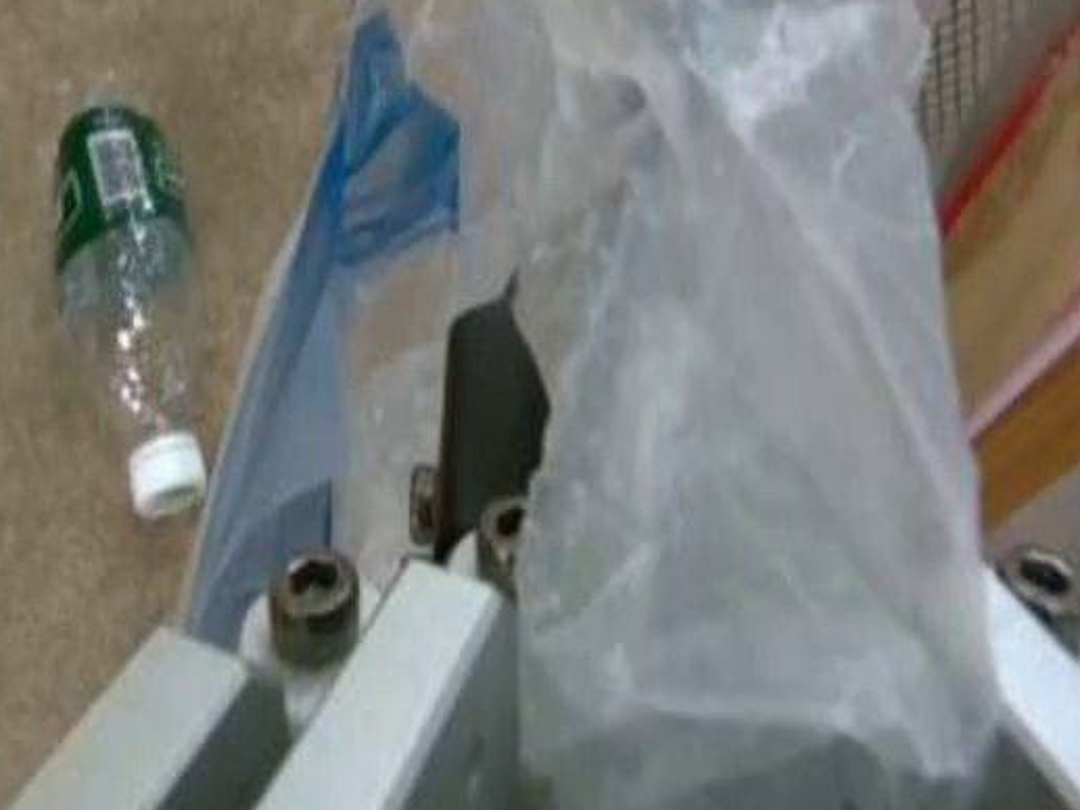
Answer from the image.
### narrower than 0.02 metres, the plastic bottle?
No.

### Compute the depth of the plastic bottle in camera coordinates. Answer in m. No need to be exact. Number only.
0.43

